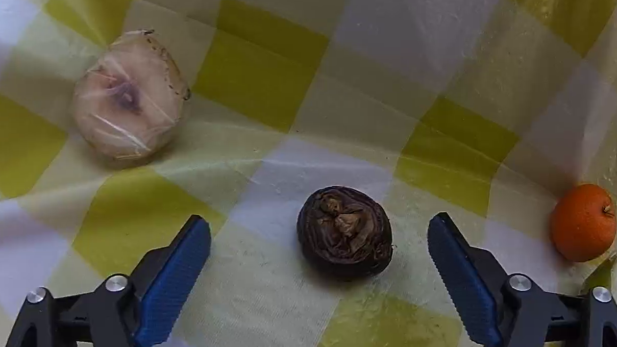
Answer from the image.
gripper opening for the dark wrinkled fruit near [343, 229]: 36 millimetres
